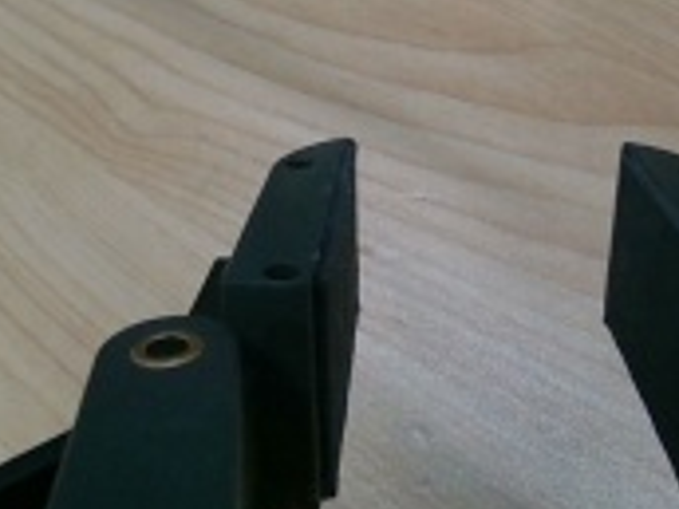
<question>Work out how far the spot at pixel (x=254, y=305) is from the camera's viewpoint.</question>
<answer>7.4 cm</answer>
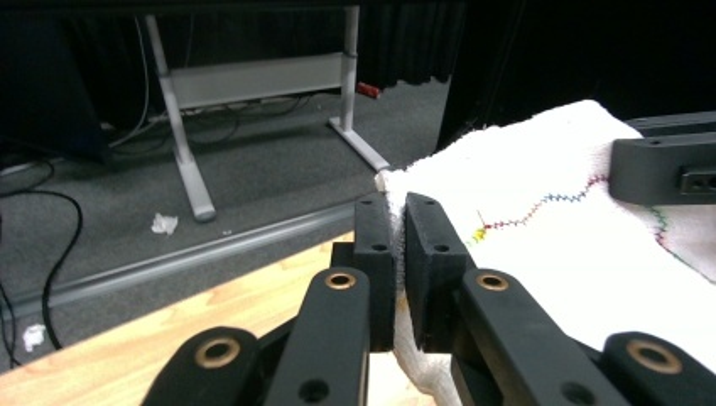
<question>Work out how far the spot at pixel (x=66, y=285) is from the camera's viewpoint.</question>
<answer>101.8 cm</answer>
